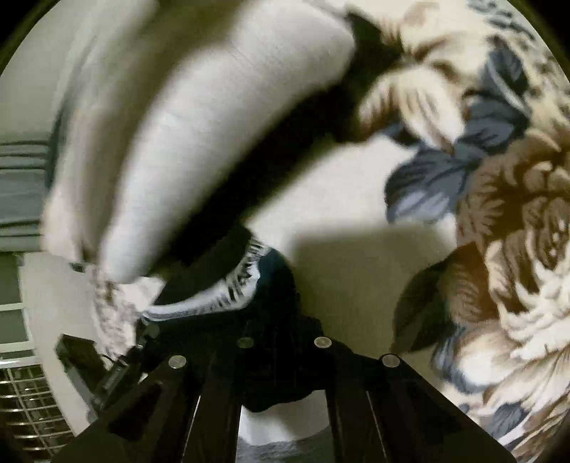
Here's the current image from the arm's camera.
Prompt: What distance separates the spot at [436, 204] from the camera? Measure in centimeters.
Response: About 7.7 centimeters.

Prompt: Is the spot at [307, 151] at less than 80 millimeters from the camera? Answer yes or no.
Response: no

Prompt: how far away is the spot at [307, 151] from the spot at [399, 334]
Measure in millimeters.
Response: Estimated: 109 millimeters.

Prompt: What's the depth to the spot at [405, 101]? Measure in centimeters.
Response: It's about 7.8 centimeters away.

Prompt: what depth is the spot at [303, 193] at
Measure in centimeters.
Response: Somewhere near 11.7 centimeters.

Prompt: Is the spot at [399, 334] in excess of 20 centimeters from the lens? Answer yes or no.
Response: no

